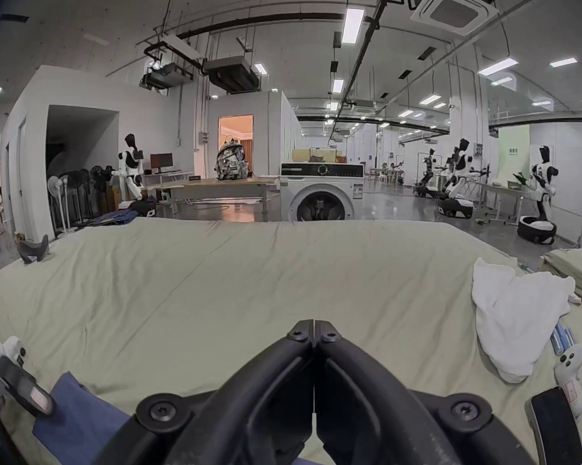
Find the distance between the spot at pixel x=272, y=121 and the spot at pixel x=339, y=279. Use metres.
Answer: 6.28
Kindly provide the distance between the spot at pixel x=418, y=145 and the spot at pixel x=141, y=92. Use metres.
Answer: 8.31
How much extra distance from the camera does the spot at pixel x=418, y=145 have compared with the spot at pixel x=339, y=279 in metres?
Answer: 5.54
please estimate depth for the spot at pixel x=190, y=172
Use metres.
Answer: 5.61
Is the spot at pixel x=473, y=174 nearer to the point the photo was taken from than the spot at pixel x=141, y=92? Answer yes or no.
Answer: Yes.
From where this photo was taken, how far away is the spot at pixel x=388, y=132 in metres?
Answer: 6.47
